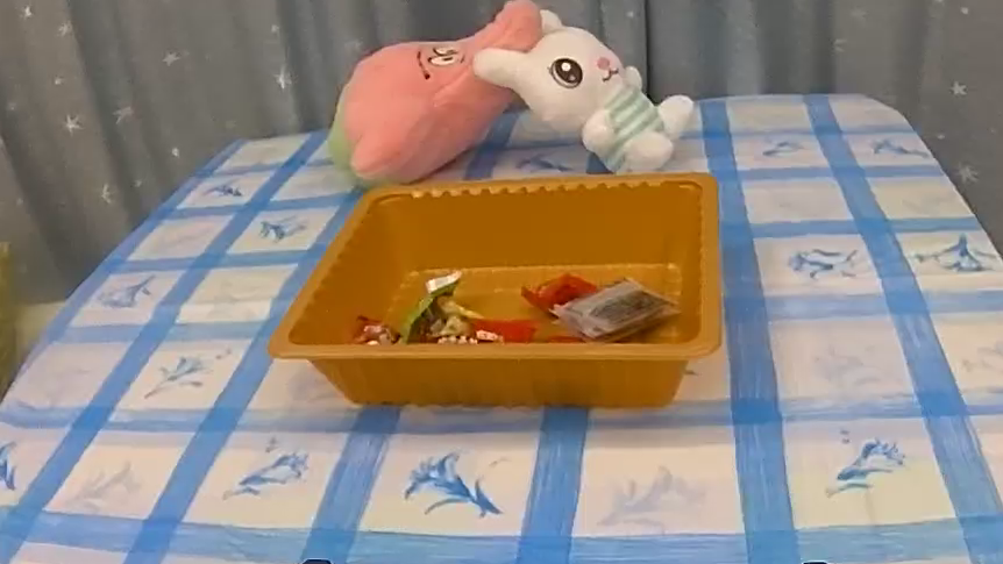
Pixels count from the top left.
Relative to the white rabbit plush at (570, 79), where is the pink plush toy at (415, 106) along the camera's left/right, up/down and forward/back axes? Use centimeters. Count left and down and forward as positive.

(14.1, 1.0, 3.8)

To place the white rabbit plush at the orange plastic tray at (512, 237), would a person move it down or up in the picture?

down

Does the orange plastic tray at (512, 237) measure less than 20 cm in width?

no

